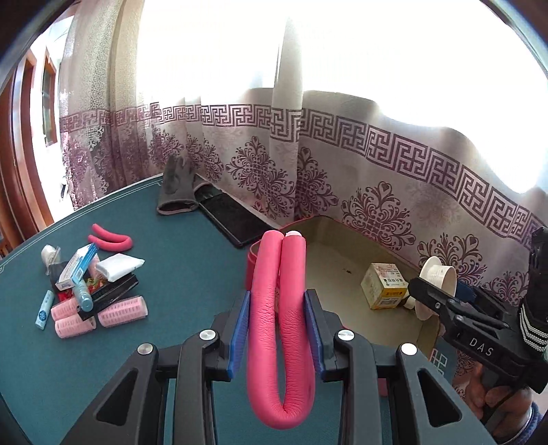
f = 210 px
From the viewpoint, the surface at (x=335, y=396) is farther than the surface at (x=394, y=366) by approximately 4.6 in.
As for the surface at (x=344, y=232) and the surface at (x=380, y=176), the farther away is the surface at (x=344, y=232).
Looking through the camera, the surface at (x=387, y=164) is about 9.3 in away.
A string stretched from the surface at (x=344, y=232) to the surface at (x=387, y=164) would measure 5.6 in.
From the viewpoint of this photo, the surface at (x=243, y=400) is 6.8 in away.
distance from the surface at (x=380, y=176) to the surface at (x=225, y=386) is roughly 12.6 in
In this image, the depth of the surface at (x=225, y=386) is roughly 7.1 in.
